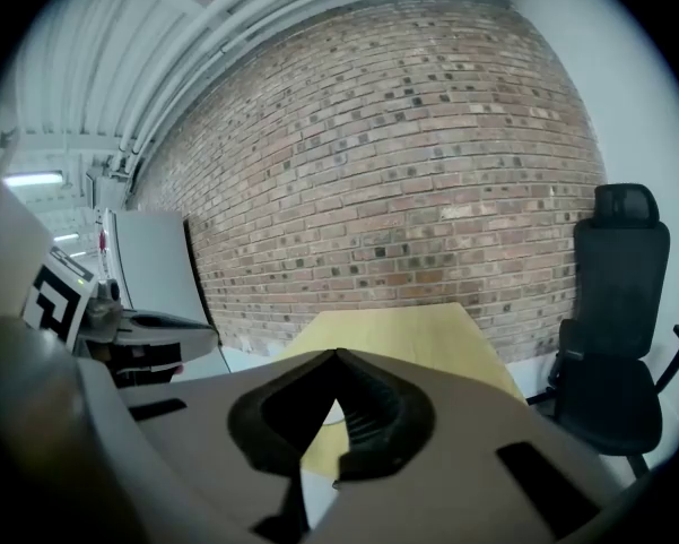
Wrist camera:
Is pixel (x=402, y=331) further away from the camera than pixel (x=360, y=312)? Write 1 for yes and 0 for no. 0
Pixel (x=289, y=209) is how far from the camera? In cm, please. Its depth is about 75.8 cm.
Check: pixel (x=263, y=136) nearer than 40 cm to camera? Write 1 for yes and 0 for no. 0
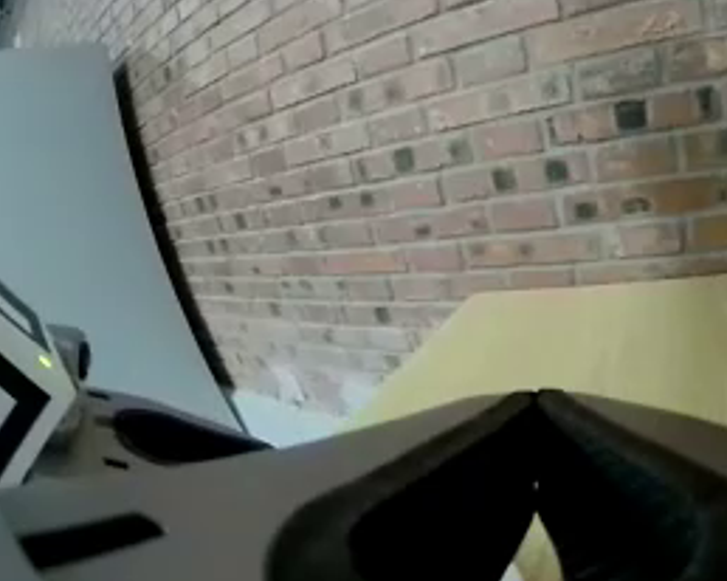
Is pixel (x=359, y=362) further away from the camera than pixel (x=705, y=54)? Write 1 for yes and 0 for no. 1
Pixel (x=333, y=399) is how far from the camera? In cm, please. Its depth is about 120.0 cm.
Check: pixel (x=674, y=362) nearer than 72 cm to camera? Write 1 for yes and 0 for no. 1
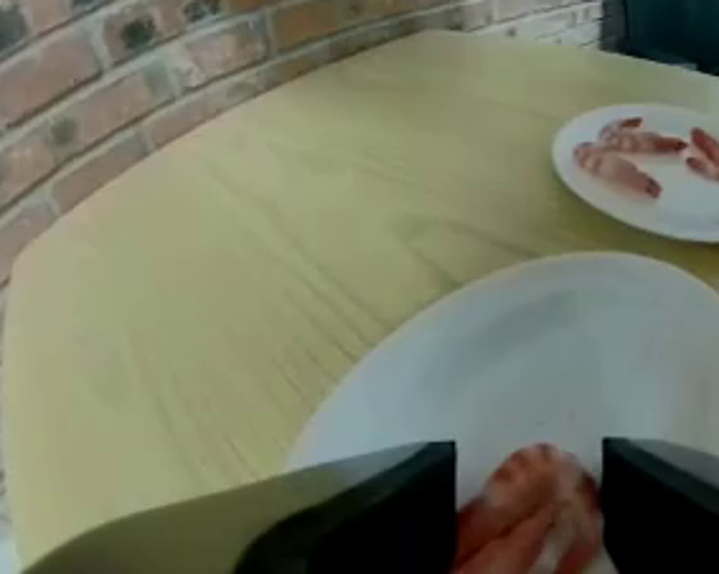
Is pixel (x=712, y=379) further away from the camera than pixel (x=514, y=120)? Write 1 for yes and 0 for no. 0
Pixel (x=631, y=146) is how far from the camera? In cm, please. Its depth is about 18.3 cm.
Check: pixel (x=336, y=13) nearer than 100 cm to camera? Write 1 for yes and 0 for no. 1
